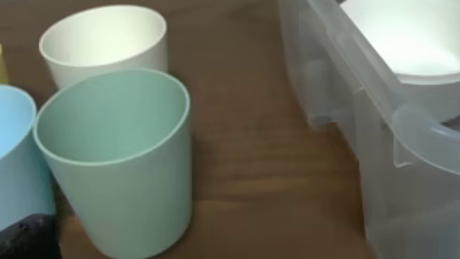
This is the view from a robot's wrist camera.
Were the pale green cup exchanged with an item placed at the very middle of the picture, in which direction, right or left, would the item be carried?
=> left
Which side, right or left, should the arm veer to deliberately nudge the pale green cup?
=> left
